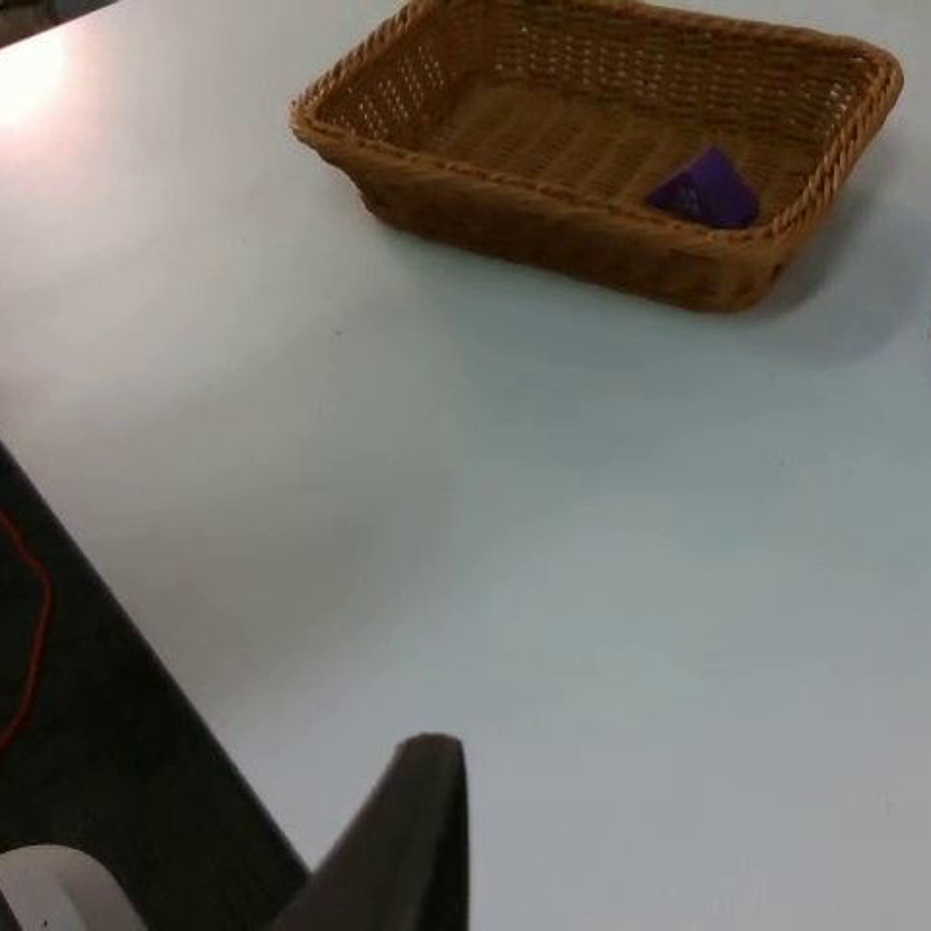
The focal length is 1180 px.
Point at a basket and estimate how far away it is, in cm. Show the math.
Location: (540, 222)
Edge pixels: (301, 95), (843, 185)
Size in pixels = √((843 - 301)² + (185 - 95)²) = 549 px
Physical size ≈ 30.3 cm
Depth = focal length · physical size / size in pixels = 1180 · 30.3 / 549 = 65.1 cm
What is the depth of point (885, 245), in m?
0.631
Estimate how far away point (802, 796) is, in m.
0.423
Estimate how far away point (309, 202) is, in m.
0.703
